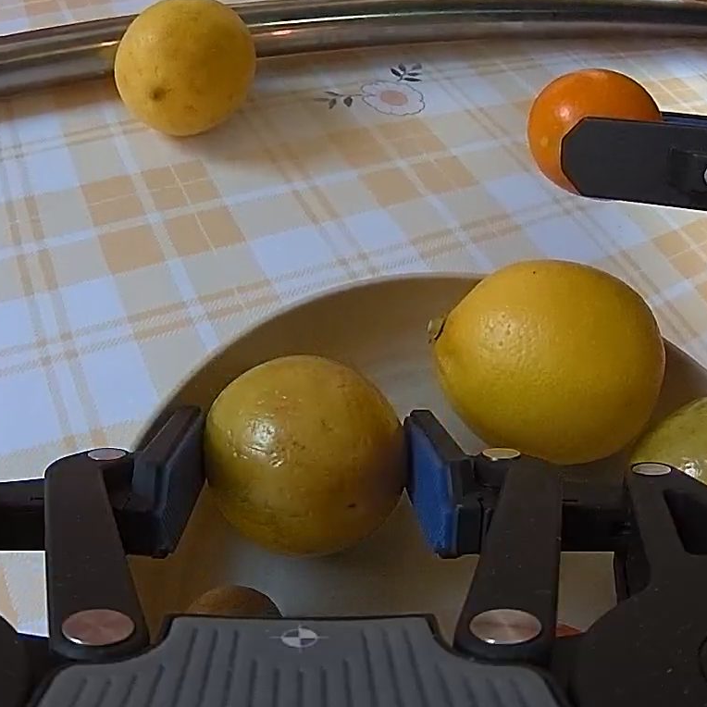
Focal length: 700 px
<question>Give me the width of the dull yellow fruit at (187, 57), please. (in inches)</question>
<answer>approximately 2.2 inches</answer>
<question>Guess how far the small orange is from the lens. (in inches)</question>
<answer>approximately 6.4 inches</answer>
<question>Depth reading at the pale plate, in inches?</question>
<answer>approximately 7.8 inches</answer>
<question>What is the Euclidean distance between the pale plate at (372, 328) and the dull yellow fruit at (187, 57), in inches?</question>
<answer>approximately 4.9 inches</answer>
